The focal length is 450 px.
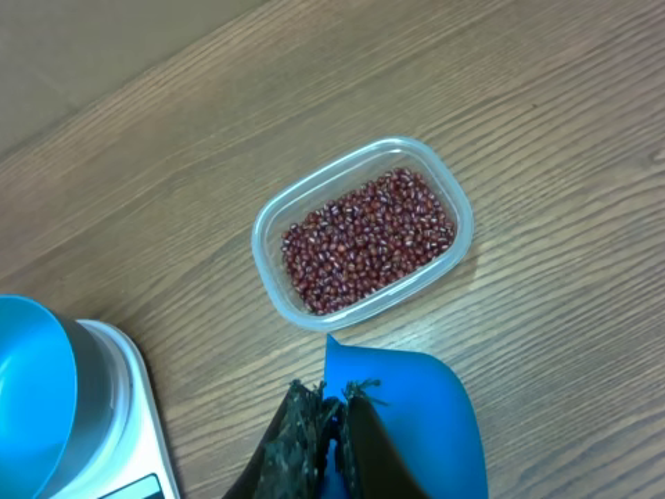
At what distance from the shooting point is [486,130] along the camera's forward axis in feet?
1.344

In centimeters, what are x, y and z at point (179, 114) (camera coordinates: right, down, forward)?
(-17.1, -15.1, 50.3)

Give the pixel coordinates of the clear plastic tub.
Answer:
(270, 228)

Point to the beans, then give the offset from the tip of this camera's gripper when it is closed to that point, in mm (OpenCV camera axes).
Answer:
(365,243), offset (25, -39, 261)

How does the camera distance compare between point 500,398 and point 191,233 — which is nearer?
point 500,398

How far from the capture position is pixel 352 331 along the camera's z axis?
0.386 metres

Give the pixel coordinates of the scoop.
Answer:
[420,415]

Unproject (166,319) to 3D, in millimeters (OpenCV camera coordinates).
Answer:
(-159, 67, 433)

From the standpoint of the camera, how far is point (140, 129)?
0.511 m

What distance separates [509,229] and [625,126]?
0.136 m

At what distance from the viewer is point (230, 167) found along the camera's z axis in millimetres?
466

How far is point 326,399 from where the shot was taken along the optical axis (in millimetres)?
83

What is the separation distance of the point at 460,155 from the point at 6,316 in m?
0.415

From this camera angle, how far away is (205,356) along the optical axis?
1.353 feet

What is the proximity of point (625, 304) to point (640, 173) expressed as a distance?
11.2cm

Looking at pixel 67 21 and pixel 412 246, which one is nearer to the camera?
pixel 412 246

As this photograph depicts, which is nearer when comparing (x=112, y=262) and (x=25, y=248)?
(x=112, y=262)

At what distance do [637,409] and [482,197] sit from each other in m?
0.199

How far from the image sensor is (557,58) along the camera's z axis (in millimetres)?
413

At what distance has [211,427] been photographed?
39.2cm
